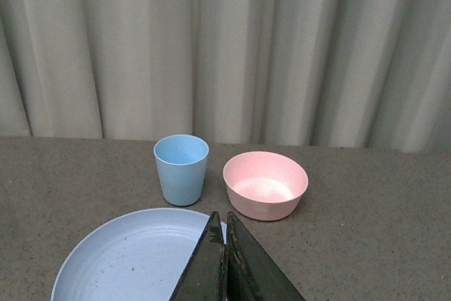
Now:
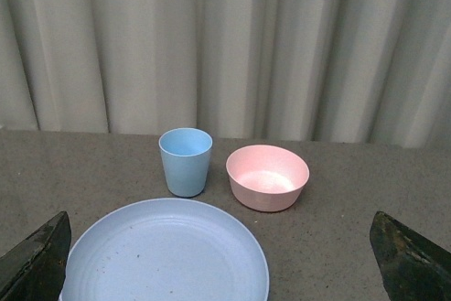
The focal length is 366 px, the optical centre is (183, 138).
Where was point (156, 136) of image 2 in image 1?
[152, 142]
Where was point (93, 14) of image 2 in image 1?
[86, 17]
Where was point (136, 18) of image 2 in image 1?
[130, 22]
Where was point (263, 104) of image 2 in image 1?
[261, 108]
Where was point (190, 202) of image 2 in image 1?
[186, 212]
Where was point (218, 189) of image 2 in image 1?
[214, 197]
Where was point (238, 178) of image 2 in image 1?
[235, 186]
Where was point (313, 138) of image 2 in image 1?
[311, 142]
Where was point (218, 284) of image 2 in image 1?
hidden
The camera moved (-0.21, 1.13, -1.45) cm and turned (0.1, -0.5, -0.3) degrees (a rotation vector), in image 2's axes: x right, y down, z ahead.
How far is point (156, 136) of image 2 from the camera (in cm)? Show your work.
Match in image 1: (152, 142)
Lens distortion: small
Without the rotation = (152, 142) rotated by (-0.1, 0.5, 0.3) degrees = (155, 142)
Disparity in y = 142 - 136 = 6 px, too small to triangulate
Estimated depth ≈ 70.7 cm
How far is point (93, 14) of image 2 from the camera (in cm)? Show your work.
Match in image 1: (86, 17)
Lens distortion: small
Without the rotation = (86, 17) rotated by (-0.1, 0.5, 0.3) degrees = (90, 17)
Disparity in x = 90 - 93 = -3 px, too small to triangulate
Estimated depth ≈ 60.9 cm
